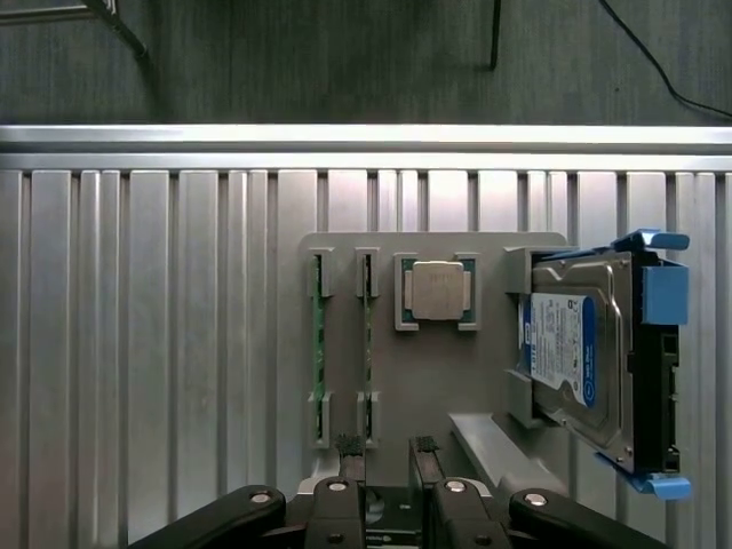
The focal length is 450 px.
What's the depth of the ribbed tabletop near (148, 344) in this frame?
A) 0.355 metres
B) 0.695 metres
A)
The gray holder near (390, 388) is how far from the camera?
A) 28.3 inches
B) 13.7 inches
B)
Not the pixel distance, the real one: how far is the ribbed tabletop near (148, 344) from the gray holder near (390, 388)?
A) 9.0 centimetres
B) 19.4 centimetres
B)
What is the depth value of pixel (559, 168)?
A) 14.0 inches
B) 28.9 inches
A)
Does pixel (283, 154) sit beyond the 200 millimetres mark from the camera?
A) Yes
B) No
A)
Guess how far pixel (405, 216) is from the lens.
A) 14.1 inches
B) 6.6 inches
A)
